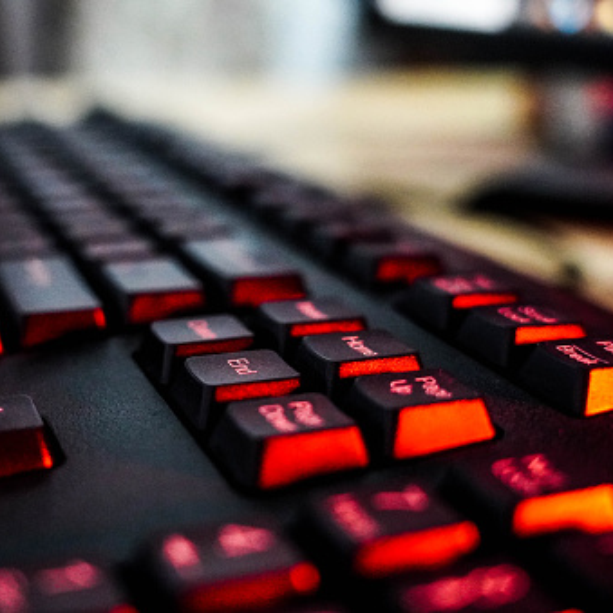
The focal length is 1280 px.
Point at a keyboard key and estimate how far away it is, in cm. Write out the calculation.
Position in the image: (391, 528)
Endpoints: (308, 523), (480, 537)
Apparent size = sqrt((480 - 308)^2 + (537 - 523)^2) = 173 px
Real size ≈ 1.9 cm
Depth = focal length * real size / apparent size = 1280 * 1.9 / 173 = 14.1 cm
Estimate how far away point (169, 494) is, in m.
0.153
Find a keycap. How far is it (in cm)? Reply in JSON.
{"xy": [537, 496], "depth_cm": 14.2}
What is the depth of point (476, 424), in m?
0.163
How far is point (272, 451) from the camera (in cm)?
15.1
